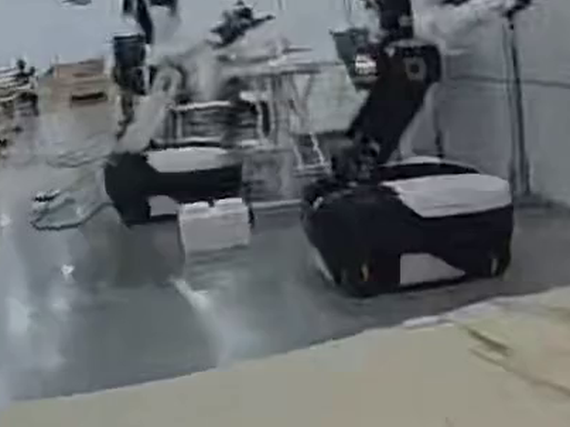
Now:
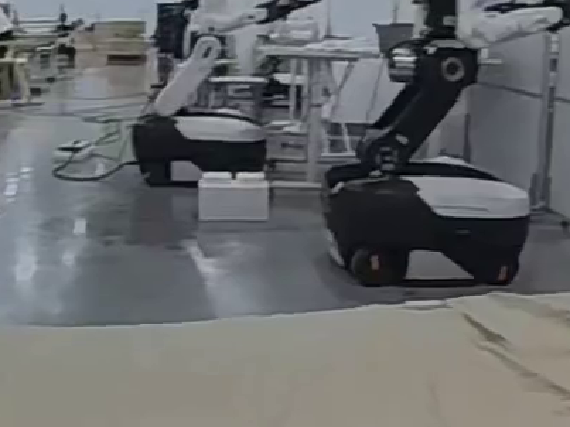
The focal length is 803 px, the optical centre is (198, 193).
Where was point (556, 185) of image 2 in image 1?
[535, 169]
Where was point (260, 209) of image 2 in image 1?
[243, 234]
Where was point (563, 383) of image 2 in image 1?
out of view
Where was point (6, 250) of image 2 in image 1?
out of view
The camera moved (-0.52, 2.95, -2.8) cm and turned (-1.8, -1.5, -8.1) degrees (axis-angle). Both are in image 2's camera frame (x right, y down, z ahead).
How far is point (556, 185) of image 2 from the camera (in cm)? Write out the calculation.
Same point in image 1: (535, 169)
Lens distortion: too large to triangulate
Estimated depth ≈ 336.0 cm
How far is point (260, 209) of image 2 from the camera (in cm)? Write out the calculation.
Same point in image 1: (243, 234)
Lens distortion: small
With the camera's turn undone = (243, 234) rotated by (1.8, 1.5, 8.1) degrees = (260, 216)
Disparity in y = 216 − 209 = 7 px, too small to triangulate
Estimated depth ≈ 351.0 cm
